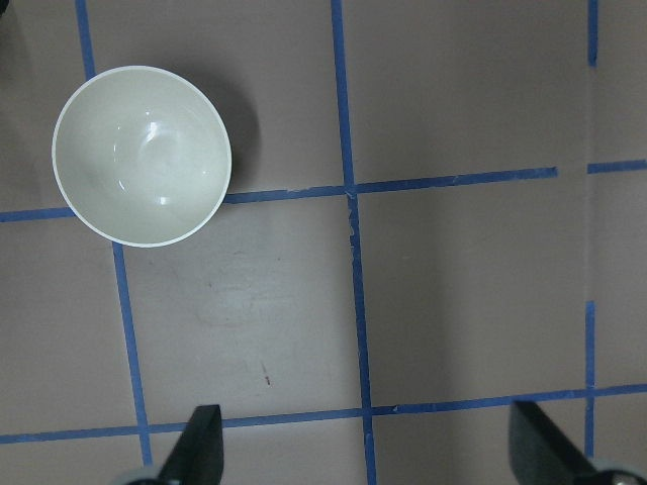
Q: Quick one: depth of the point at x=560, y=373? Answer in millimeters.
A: It's 498 millimeters away.
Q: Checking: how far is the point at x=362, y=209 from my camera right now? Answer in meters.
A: Roughly 0.471 meters.
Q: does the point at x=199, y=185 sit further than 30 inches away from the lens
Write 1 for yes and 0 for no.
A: 0
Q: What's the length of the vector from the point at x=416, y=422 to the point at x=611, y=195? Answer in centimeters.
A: Estimated: 30.9 centimeters.
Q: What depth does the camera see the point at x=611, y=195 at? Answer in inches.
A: Roughly 18.5 inches.
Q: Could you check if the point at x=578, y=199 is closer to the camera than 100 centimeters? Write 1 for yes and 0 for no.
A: 1
